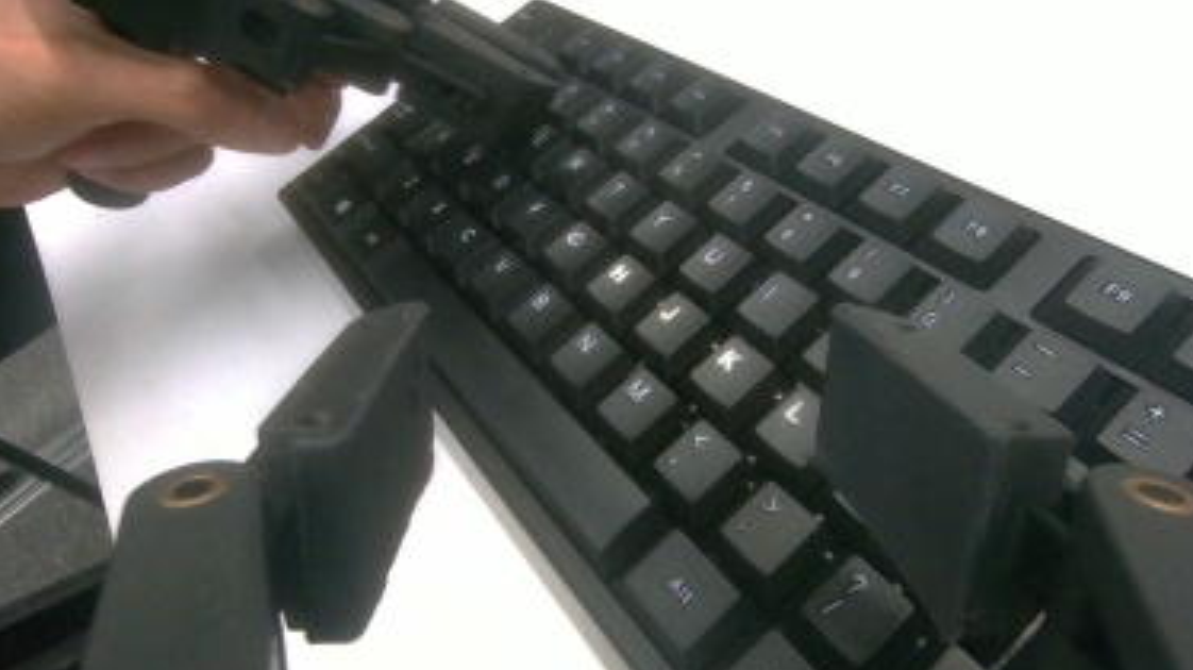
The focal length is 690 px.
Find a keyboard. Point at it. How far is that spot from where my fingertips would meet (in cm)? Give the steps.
Where the fingertips would meet: at (617, 356), depth ≈ 11.2 cm
Keyboard: at (633, 253), depth ≈ 18.1 cm
Ahead = object depth - fingertip depth = 18.1 - 11.2 = 6.9 cm
Right of the fingertips ≈ 1.0 cm
Down from the fingertips ≈ -2.2 cm
Distance = sqrt(ahead^2 + right^2 + down^2) = sqrt(6.9^2 + 1.0^2 + (-2.2)^2) = 7.3 cm
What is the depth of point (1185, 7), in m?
0.193
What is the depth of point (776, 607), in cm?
12.0
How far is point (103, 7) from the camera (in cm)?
15.5
